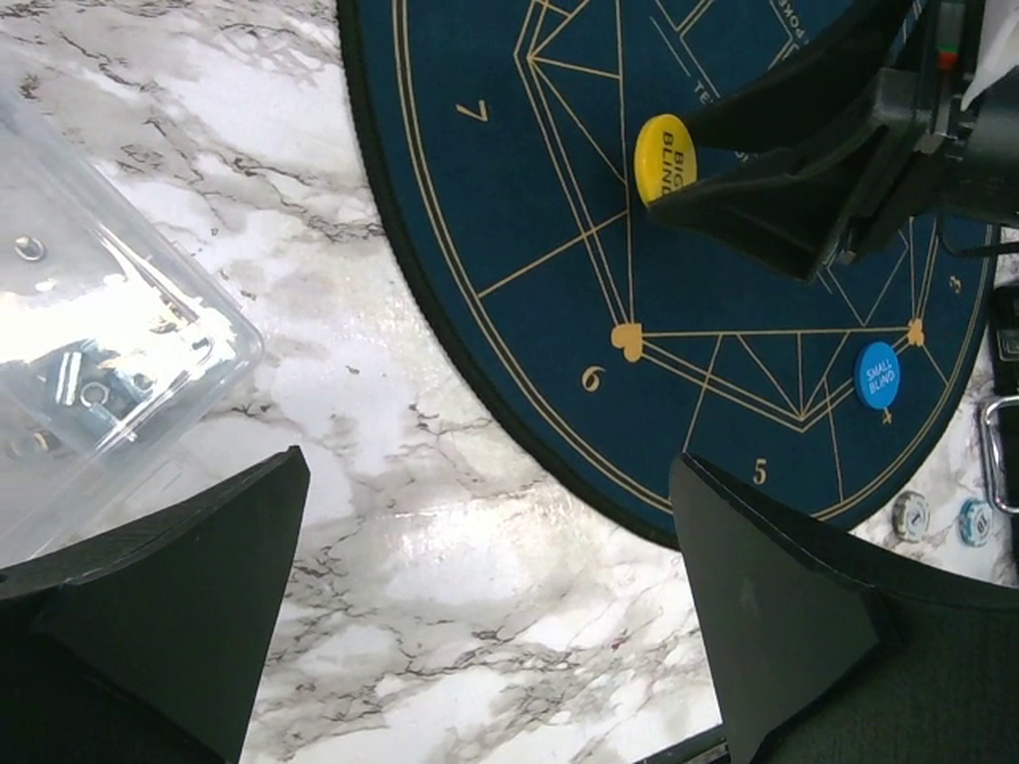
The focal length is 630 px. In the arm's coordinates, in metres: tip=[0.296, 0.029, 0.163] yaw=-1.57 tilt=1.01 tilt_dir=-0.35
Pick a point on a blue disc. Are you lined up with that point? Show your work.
Blue disc: pixel (879, 374)
Where the gripper would land if lowered straight down: (339, 446)
Gap right in the picture ≈ 0.397 m
Gap up in the picture ≈ 0.044 m
Picture right, in the arm's axes = (cos(yaw), sin(yaw)) = (cos(-1.57), sin(-1.57)) = (0.001, -1.000)
Picture up, in the arm's axes = (-sin(yaw), cos(yaw)) = (1.000, 0.001)
Move = gap right × picture right + gap up × picture up = 0.397 × (0.001, -1.000) + 0.044 × (1.000, 0.001) = (0.044, -0.397) m
New position = tip + move = (0.296, 0.029) + (0.044, -0.397) = (0.340, -0.368) m
Distance to move = √(0.044² + (-0.397)²) = 0.399 m
Lined up (within 0.02 m)? 0.399 ≥ 0.02, so no
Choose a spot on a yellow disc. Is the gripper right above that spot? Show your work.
Yellow disc: pixel (663, 158)
Where the gripper would land if lowered straight down: (339, 446)
Gap right in the picture ≈ 0.141 m
Gap up in the picture ≈ 0.139 m
Picture right, in the arm's axes = (cos(yaw), sin(yaw)) = (cos(-1.57), sin(-1.57)) = (0.001, -1.000)
Picture up, in the arm's axes = (-sin(yaw), cos(yaw)) = (1.000, 0.001)
Move = gap right × picture right + gap up × picture up = 0.141 × (0.001, -1.000) + 0.139 × (1.000, 0.001) = (0.139, -0.141) m
New position = tip + move = (0.296, 0.029) + (0.139, -0.141) = (0.435, -0.112) m
Distance to move = √(0.139² + (-0.141)²) = 0.198 m
Lined up (within 0.02 m)? 0.198 ≥ 0.02, so no
